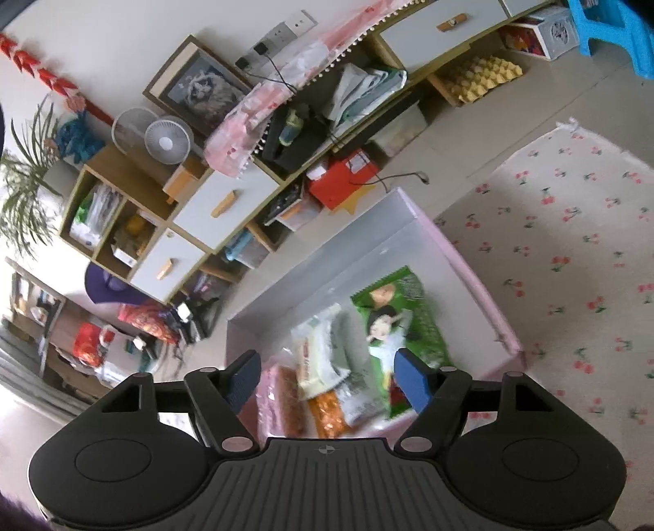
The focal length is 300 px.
In this photo, of the pale pack near (323, 351) and the green pack near (403, 323), the more distant one is the pale pack.
The distance from the camera to the spot at (162, 340) is 144.8cm.
From the camera's viewpoint, the closer of the spot at (225, 241) and the spot at (419, 151) is the spot at (419, 151).
From where the picture was taken, the spot at (582, 351) is about 14.3cm away.
The distance from the camera to the spot at (529, 201) comes out to 22.0cm.
